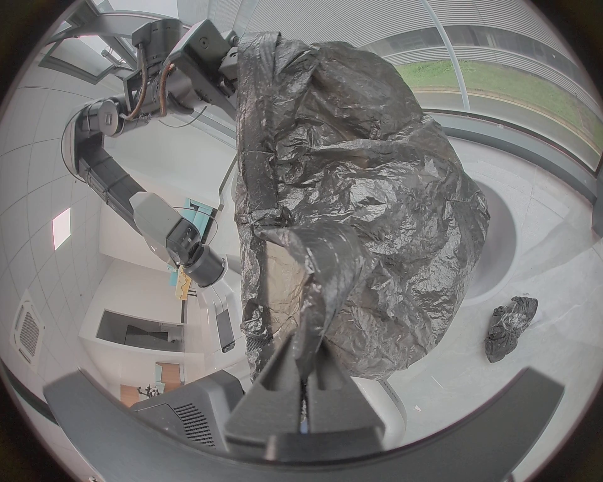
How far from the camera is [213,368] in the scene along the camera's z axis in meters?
0.221

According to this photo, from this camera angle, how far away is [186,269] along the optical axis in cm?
31.0

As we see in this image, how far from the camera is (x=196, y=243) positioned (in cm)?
31.6
